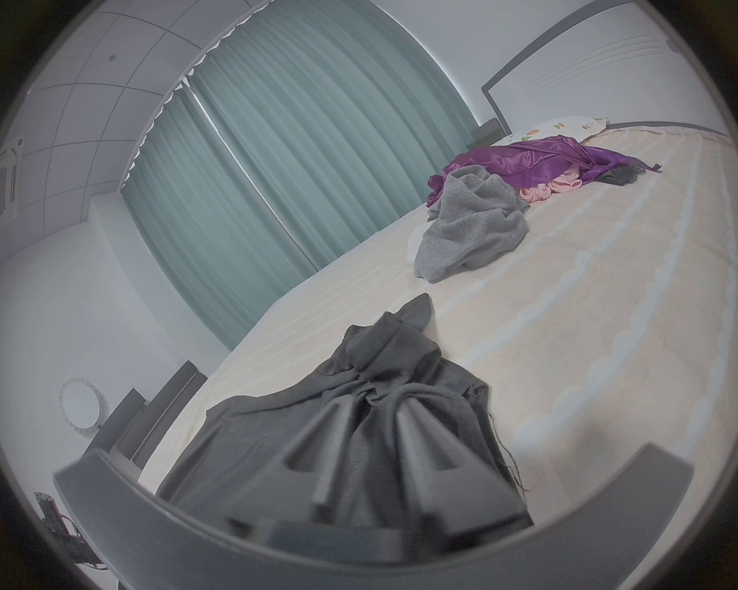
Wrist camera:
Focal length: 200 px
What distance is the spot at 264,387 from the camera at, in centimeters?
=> 31.8 centimeters
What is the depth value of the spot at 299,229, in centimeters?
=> 146.8 centimeters
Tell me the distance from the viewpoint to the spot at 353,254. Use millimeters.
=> 996 millimeters
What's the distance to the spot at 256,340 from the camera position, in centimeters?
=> 69.1 centimeters
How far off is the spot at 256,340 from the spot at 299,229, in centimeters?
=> 104.4 centimeters
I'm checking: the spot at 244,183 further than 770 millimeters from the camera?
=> yes
